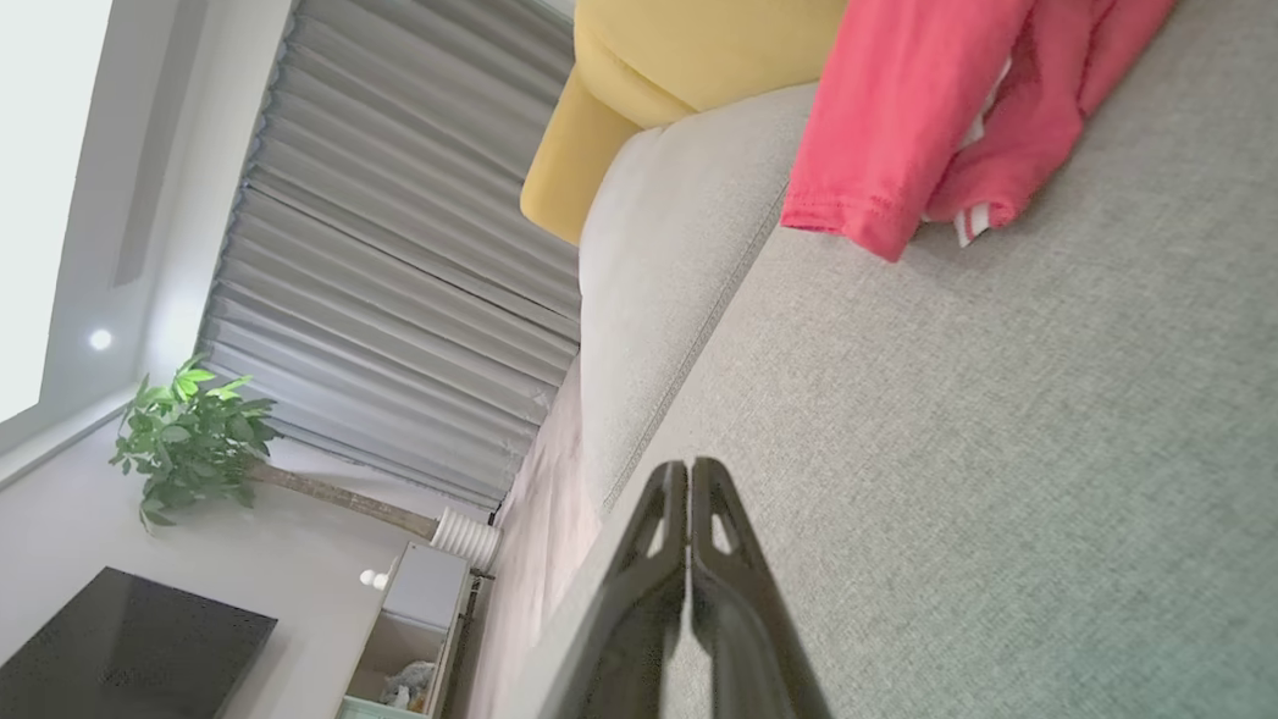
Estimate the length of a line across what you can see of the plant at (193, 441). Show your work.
Real span ≈ 79.5 cm
Edges: (165, 524), (216, 377)
Span in pixels = √((216 - 165)² + (524 - 377)²) = 156 px
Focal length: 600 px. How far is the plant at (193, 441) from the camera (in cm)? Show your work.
Distance from the camera = focal length × real span / span in pixels = 600 × 79.5 / 156 = 305.8 cm
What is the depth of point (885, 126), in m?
0.212
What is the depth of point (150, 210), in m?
3.067
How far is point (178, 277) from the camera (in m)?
3.367
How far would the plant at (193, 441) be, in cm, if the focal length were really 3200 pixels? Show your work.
Distance from the camera = focal length × real span / span in pixels = 3200 × 79.5 / 156 = 1630.8 cm
